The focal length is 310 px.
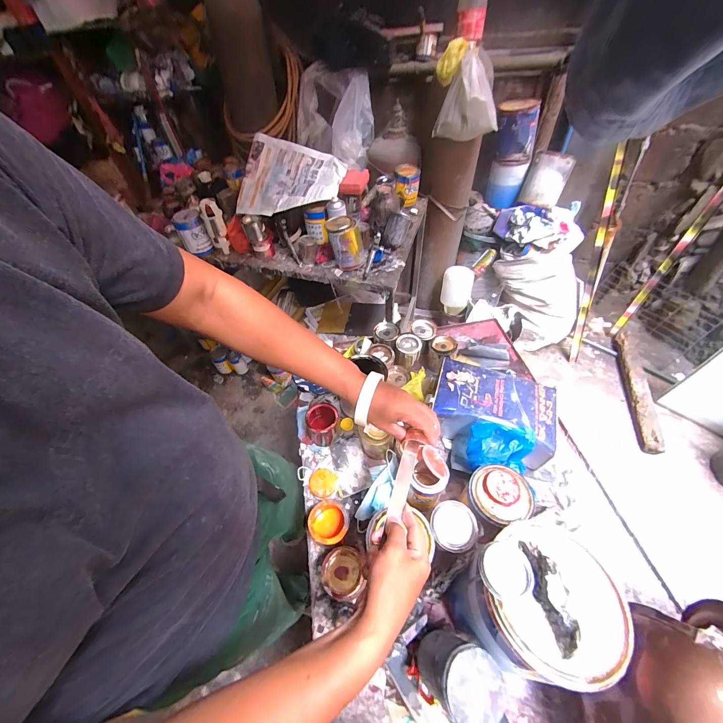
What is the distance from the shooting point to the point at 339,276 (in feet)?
3.544

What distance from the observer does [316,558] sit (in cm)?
59.9

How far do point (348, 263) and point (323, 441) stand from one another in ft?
2.062

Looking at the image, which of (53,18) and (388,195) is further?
(53,18)

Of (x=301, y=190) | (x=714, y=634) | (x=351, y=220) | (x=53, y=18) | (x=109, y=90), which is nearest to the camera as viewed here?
(x=714, y=634)

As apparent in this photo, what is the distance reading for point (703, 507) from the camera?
1.305 metres

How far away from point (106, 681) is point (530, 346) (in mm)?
1981

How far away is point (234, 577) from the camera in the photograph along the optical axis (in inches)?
14.89

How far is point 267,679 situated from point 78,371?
307 millimetres

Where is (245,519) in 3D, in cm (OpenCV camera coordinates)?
(-13.5, 18.5, 36.9)

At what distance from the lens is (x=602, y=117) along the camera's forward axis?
21.6cm

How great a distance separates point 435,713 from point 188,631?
1.258ft

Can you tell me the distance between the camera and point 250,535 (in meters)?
0.389

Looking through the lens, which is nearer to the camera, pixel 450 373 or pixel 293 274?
pixel 450 373

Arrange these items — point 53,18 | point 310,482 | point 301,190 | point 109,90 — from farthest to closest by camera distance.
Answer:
point 109,90 → point 53,18 → point 301,190 → point 310,482

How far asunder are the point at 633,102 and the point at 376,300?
1.483 metres

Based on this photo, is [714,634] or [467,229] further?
[467,229]

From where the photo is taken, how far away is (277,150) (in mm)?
1128

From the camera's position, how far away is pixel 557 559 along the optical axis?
1.335 ft

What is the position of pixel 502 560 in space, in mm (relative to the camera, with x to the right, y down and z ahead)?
(179, 254, 400)

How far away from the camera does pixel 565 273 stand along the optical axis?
156.2cm

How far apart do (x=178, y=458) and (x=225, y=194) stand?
119.5 cm

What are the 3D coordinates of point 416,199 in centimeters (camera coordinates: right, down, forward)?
(23.5, -68.5, 133.4)
